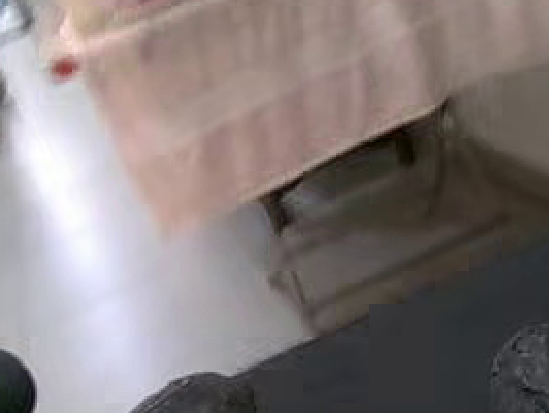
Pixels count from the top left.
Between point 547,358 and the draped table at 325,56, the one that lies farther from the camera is the draped table at 325,56.
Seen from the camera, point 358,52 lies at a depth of 93 centimetres.
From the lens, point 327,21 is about 91 centimetres away.
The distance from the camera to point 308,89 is 93 centimetres.
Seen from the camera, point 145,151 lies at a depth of 92 centimetres.
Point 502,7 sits 95 centimetres from the camera.
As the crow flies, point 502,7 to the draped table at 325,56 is 21 centimetres.
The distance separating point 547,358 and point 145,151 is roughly 85 centimetres.
